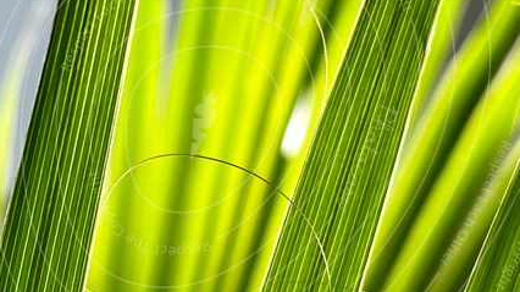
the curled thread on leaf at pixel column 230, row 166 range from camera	30.7 cm
